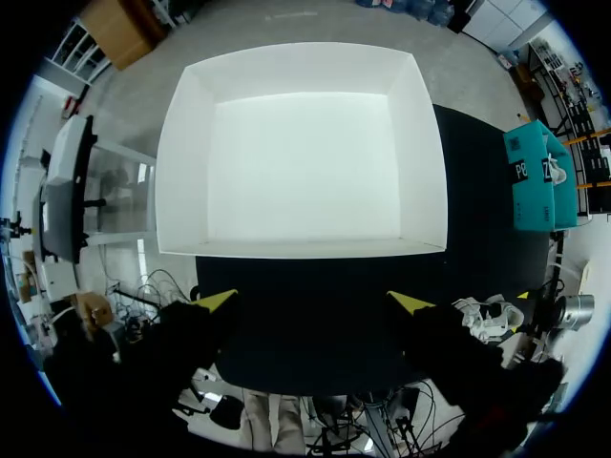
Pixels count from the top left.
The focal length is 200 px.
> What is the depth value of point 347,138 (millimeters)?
Depth: 345 mm.
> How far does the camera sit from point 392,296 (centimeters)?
Roughly 9.1 cm.
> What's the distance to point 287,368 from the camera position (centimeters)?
Around 36.3 cm.
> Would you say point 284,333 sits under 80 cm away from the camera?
Yes.
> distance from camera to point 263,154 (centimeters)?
It's roughly 34.7 cm from the lens.
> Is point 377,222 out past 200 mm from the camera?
Yes.
